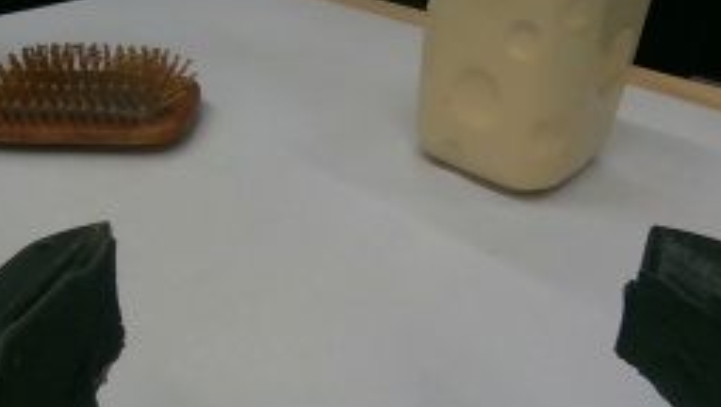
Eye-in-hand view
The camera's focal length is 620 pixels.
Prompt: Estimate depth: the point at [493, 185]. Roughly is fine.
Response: about 0.32 metres

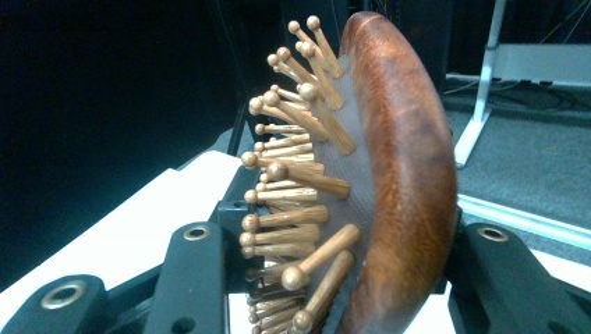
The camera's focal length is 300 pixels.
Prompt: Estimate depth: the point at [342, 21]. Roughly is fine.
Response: about 1.24 metres

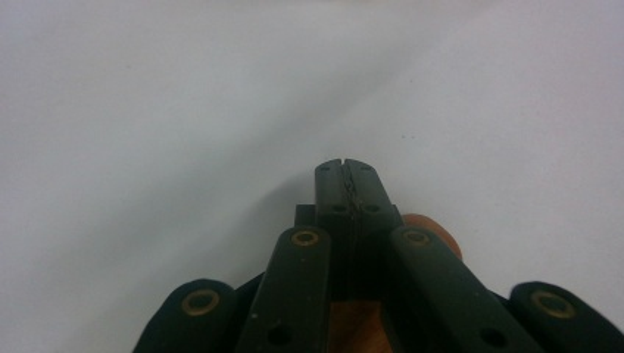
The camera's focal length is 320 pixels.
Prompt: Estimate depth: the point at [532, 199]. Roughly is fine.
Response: about 0.12 metres

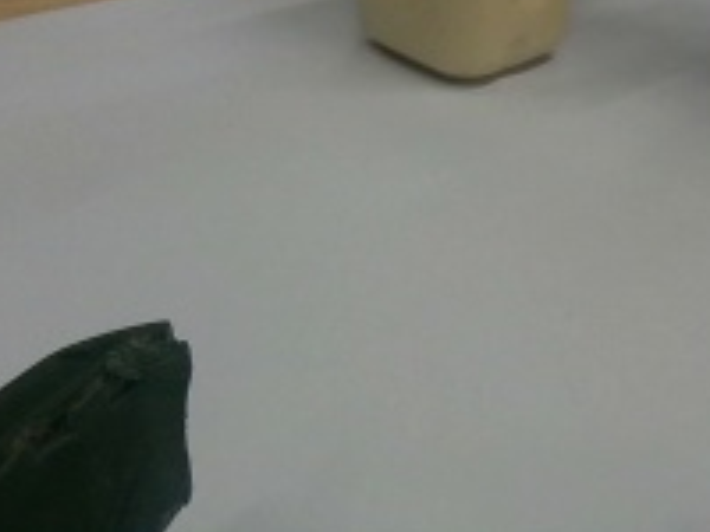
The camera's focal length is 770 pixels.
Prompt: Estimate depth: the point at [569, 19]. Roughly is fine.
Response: about 0.43 metres

